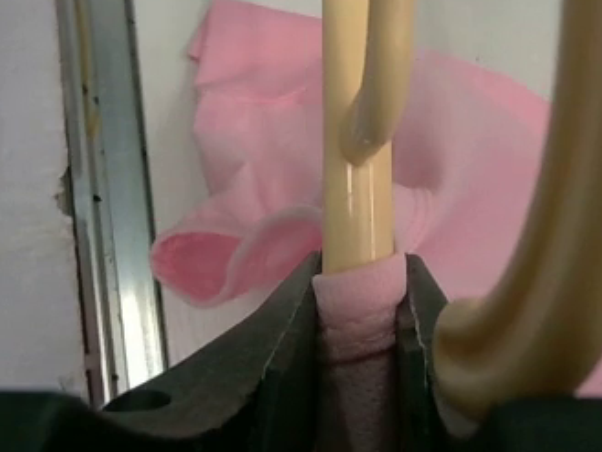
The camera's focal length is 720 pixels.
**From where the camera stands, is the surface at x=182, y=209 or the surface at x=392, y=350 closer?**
The surface at x=392, y=350.

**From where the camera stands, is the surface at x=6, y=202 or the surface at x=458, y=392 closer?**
The surface at x=458, y=392.

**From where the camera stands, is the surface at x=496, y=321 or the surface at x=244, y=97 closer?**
The surface at x=496, y=321.

